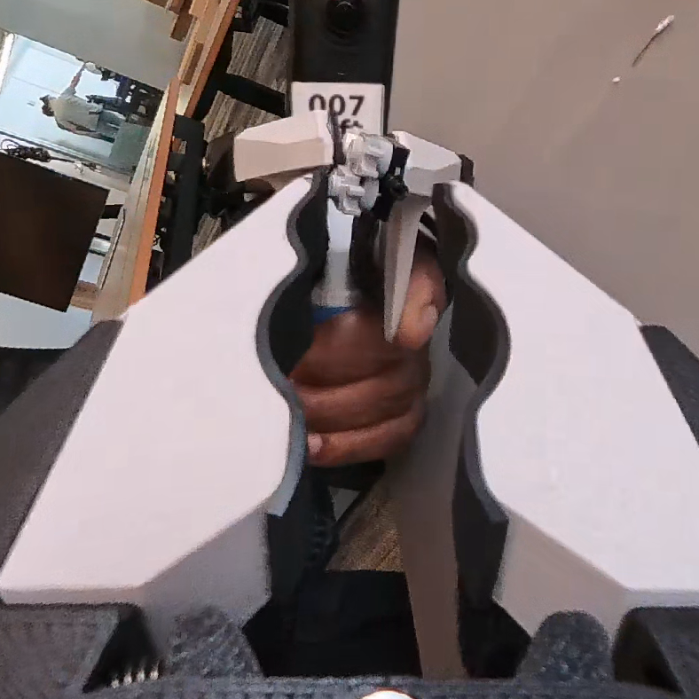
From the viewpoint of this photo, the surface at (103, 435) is 8.2 cm away.
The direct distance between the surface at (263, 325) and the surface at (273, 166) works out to 9.2 cm.
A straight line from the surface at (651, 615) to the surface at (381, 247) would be 19.8 cm long.
